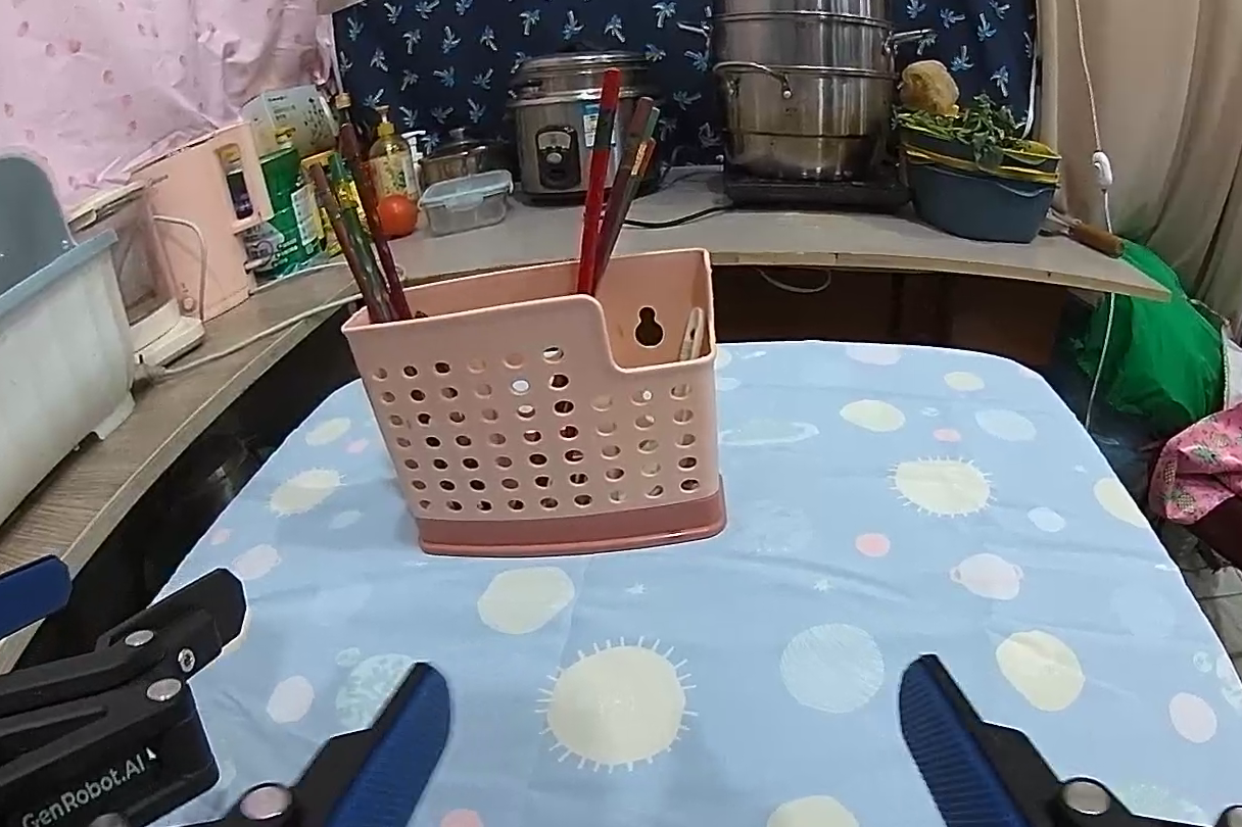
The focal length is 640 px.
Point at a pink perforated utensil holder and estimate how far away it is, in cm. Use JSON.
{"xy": [540, 428], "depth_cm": 30.9}
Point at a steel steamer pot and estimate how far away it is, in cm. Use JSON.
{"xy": [805, 83], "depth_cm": 72.7}
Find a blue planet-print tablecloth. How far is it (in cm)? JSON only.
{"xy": [775, 583], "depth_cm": 32.1}
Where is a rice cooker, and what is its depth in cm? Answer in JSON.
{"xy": [570, 122], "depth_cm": 85.4}
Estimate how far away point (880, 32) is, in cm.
68.9
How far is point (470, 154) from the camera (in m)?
1.02
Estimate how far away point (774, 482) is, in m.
0.39
